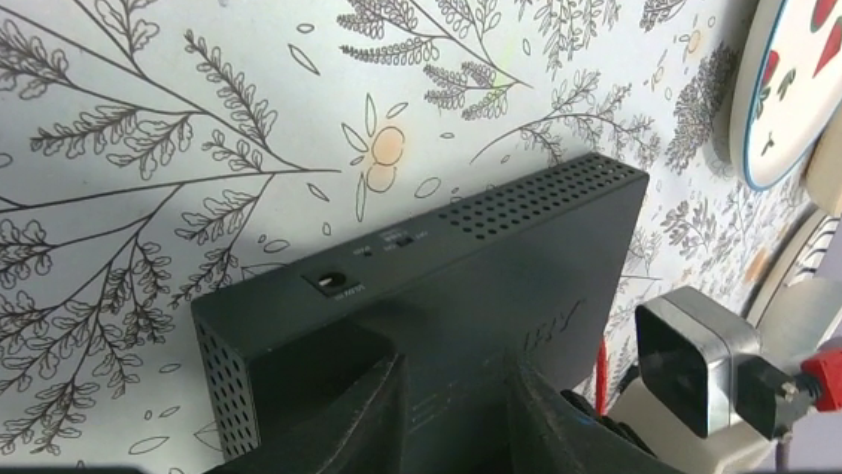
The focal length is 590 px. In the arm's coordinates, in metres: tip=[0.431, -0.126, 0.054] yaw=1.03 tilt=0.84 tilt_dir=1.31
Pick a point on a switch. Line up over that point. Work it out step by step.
Switch: pixel (485, 266)
Where the gripper would land: (423, 349)
Gap right in the image ≈ 0.022 m
Gap up in the image ≈ 0.016 m
Image right, in the arm's axes = (cos(yaw), sin(yaw)) = (cos(1.03), sin(1.03)) = (0.515, 0.857)
Image up, in the arm's axes = (-sin(yaw), cos(yaw)) = (-0.857, 0.515)
Move = gap right × image right + gap up × image up = 0.022 × (0.515, 0.857) + 0.016 × (-0.857, 0.515) = (-0.002, 0.027) m
New position = tip + move = (0.431, -0.126) + (-0.002, 0.027) = (0.429, -0.099) m
Length of the move = √((-0.002)² + 0.027²) = 0.027 m
Lined up before moving (within 0.02 m)? 0.027 ≥ 0.02, so no
